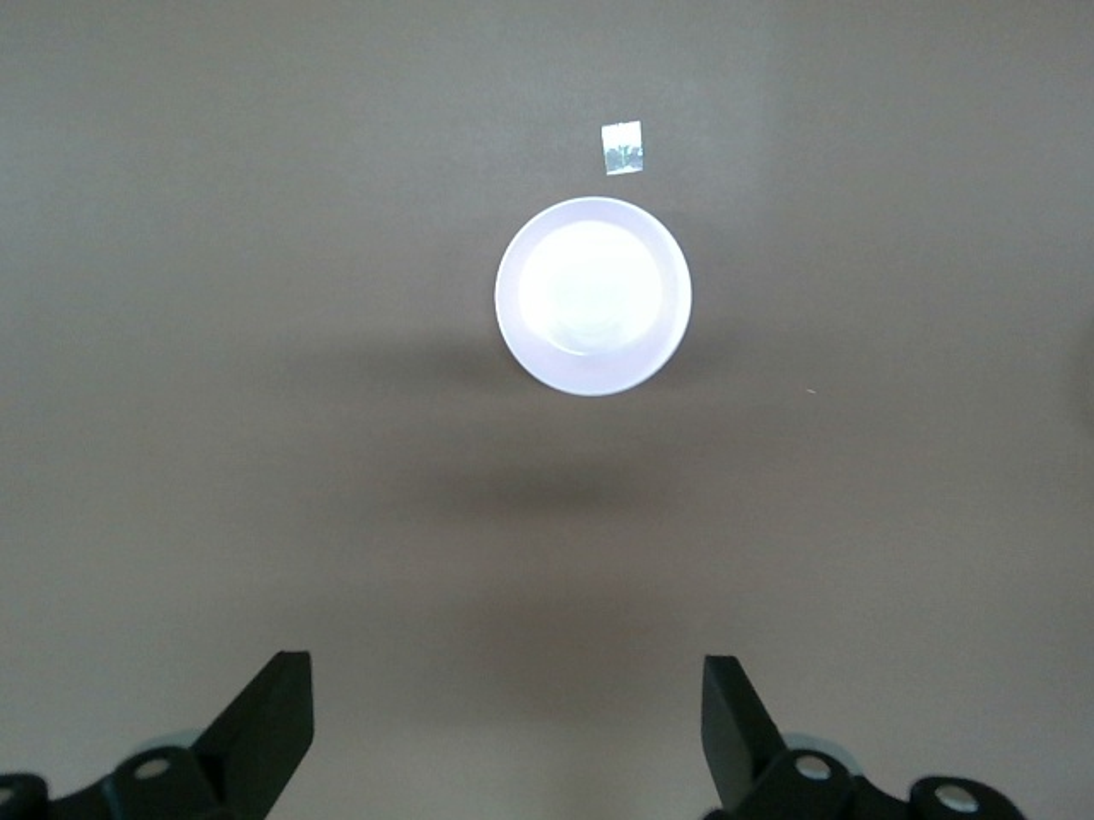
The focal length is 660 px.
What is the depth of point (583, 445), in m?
0.47
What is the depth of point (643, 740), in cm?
54.5
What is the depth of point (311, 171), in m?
0.42
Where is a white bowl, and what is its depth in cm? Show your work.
Location: (594, 282)
Edges: (593, 197), (593, 395)
Apparent size = 395 − 197 = 198 px
Real size ≈ 12.6 cm
Depth = focal length × real size / apparent size = 660 × 12.6 / 198 = 42.0 cm
